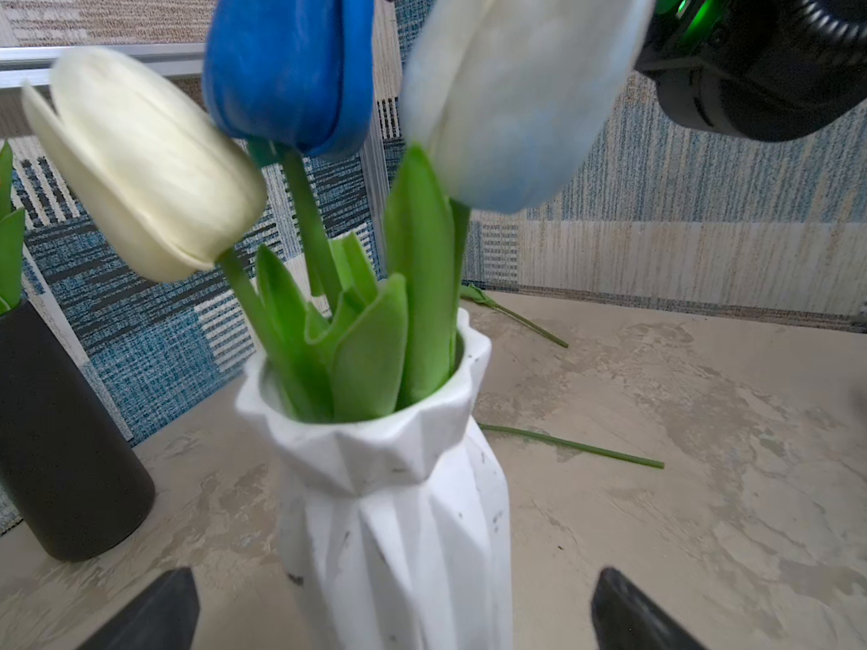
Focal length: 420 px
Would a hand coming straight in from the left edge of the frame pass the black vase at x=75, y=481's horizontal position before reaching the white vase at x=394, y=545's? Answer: yes
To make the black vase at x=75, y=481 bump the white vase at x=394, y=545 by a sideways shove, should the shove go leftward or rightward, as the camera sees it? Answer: rightward
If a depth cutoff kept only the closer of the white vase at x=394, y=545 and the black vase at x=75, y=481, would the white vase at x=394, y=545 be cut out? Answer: no
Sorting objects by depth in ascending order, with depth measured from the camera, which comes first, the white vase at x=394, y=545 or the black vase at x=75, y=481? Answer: the white vase
